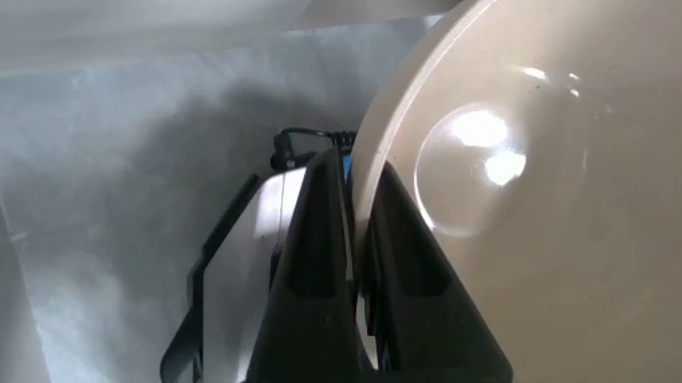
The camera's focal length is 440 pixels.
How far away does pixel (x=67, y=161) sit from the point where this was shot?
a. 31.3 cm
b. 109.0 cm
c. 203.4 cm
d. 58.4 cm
d

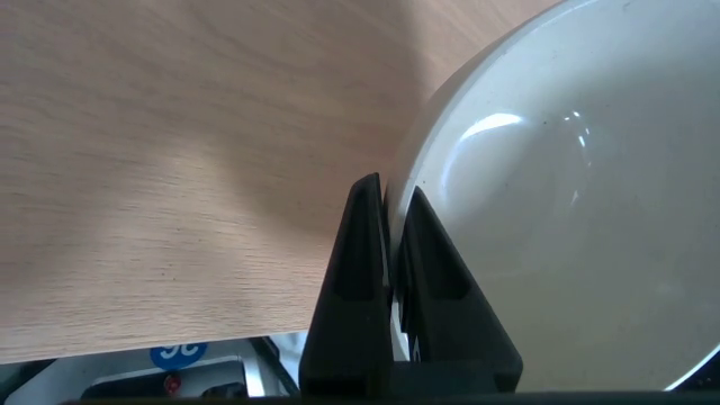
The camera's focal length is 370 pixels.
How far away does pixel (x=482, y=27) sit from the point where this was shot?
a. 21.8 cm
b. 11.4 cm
a

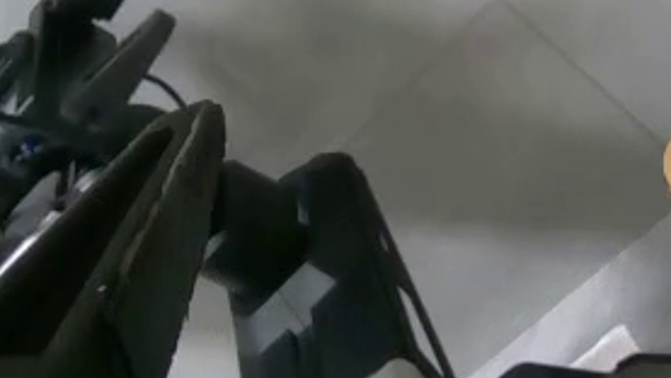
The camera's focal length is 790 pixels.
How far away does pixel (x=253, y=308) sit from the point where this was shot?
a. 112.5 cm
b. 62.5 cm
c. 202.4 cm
b

